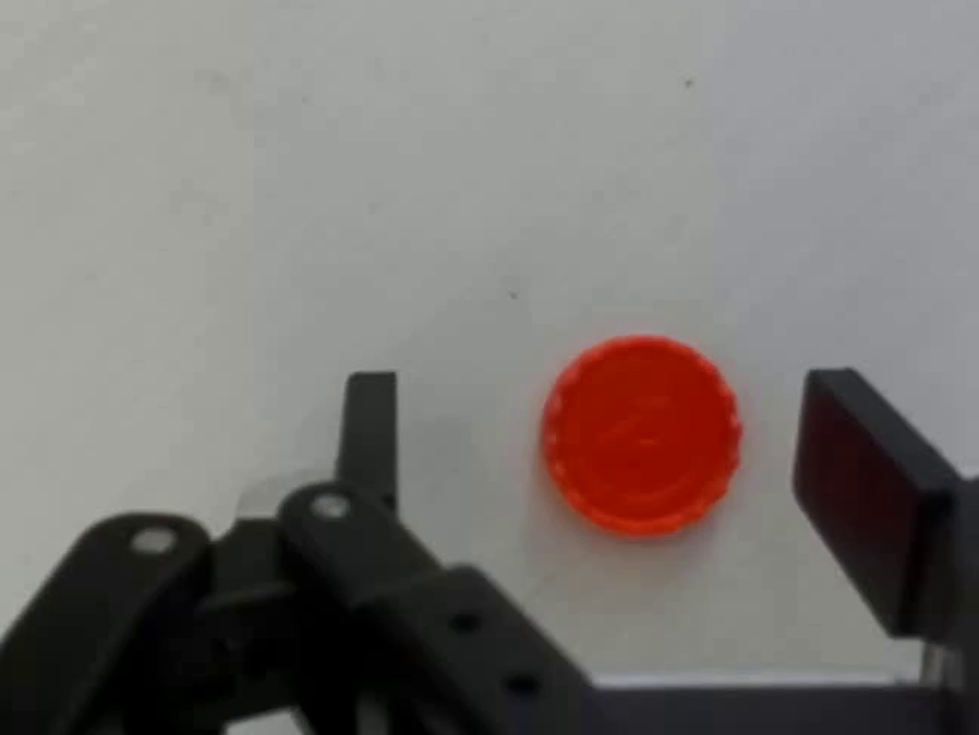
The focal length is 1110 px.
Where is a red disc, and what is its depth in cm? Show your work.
Location: (641, 436)
Endpoints: (641, 336), (641, 539)
Span in the image = 539 - 336 = 203 px
True span ~ 3.2 cm
Depth = focal length * true span / span in the image = 1110 * 3.2 / 203 = 17.5 cm
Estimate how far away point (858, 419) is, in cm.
14.6
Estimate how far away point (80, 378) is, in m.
0.171
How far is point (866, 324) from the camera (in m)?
0.184
